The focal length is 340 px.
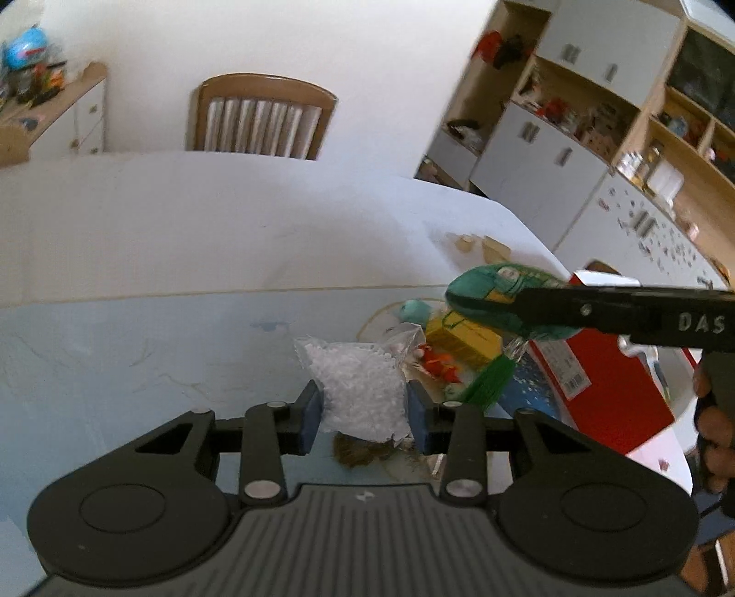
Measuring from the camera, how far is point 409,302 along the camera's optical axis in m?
0.345

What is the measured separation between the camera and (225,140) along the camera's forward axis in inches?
38.98

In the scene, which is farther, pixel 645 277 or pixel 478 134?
pixel 478 134

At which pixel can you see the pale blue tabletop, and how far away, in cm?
(137,358), 22.2 cm

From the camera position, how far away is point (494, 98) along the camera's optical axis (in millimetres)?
2582

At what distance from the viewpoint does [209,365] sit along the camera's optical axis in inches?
9.61

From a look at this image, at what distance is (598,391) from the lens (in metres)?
0.304

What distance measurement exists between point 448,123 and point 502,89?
24.98 inches

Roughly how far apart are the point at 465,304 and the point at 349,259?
0.238 meters

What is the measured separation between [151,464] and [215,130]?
1152 mm

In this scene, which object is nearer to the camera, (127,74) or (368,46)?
(127,74)

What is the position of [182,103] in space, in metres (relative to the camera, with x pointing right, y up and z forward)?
(-0.594, 0.658, 0.861)

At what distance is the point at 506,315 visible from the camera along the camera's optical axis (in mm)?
158

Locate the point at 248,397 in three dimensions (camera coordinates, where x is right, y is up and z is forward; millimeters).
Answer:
(-86, -68, 239)

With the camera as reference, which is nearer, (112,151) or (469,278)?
(469,278)

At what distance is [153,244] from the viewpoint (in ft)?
1.000

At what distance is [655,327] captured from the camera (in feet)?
0.304

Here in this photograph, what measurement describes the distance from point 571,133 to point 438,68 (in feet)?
5.206
